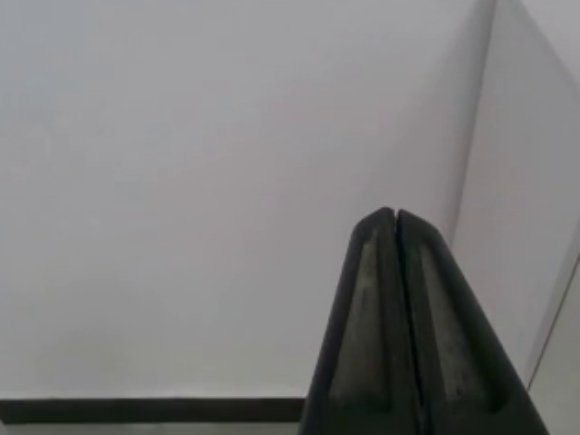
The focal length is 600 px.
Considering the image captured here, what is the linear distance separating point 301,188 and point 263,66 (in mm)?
155

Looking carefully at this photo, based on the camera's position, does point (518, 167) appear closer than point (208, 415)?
Yes

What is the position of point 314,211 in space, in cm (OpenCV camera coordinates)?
(3.1, -0.6, 72.4)

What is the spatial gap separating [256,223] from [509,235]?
318 mm

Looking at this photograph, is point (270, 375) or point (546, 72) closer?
point (546, 72)

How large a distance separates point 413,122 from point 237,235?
257mm

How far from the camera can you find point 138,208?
0.72 meters

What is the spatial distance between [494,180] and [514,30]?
0.14 m

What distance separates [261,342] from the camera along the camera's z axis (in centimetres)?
88.8

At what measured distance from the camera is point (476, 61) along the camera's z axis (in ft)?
1.97

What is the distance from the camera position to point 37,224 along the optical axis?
74.1 centimetres

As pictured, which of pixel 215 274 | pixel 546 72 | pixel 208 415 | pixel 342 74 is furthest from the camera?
pixel 208 415

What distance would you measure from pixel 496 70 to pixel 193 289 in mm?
474

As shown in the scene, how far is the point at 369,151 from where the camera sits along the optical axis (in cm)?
66.9

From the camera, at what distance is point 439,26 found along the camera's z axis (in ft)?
1.89

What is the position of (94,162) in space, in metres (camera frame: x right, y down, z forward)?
(-0.212, -0.059, 0.683)

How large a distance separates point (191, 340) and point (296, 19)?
0.50 m

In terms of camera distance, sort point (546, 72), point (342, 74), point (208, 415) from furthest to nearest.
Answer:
1. point (208, 415)
2. point (342, 74)
3. point (546, 72)

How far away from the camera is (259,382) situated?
3.126 feet

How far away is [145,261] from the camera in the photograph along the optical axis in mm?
781

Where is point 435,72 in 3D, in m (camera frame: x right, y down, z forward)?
(0.149, -0.147, 0.607)

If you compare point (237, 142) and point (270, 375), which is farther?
point (270, 375)

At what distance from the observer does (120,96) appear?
63.0cm
